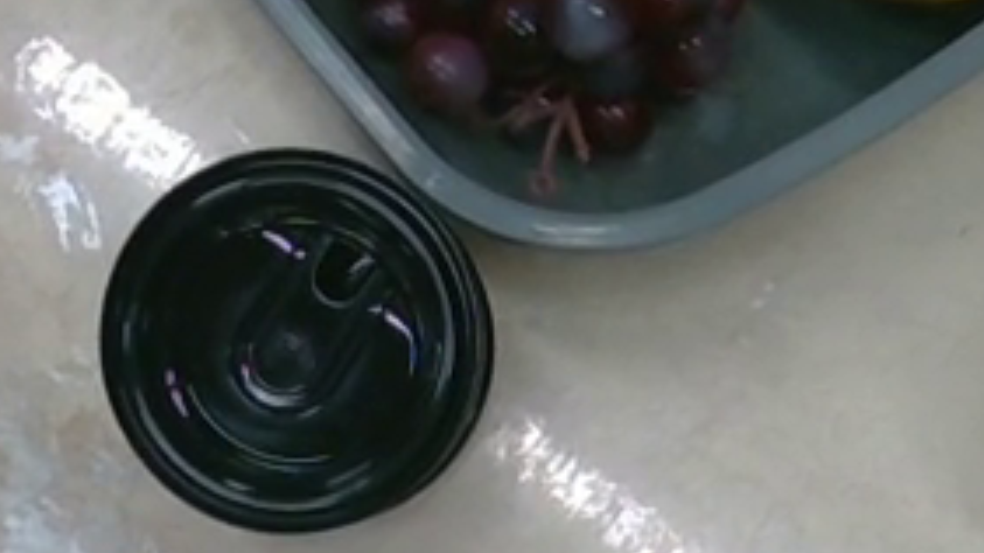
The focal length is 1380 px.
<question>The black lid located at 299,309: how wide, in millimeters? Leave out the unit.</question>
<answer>92</answer>
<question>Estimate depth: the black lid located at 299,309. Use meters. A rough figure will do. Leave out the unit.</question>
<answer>0.34</answer>
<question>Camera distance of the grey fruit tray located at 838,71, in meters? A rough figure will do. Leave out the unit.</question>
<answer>0.35</answer>
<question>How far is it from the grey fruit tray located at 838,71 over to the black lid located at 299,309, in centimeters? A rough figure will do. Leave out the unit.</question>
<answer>15</answer>
